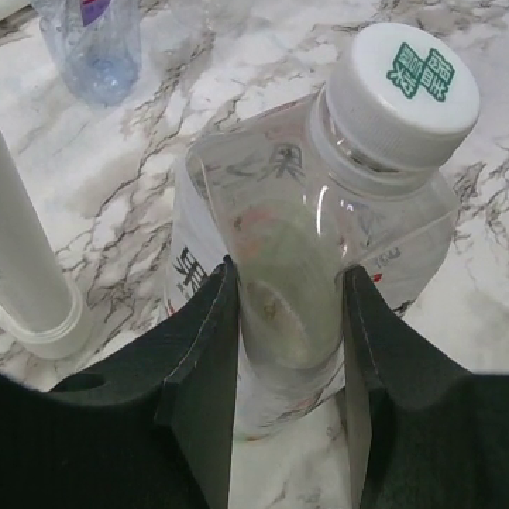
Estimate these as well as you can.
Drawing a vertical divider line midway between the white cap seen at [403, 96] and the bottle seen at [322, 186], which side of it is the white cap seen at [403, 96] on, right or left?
right
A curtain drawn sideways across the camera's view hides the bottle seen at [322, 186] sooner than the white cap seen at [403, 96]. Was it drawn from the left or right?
left
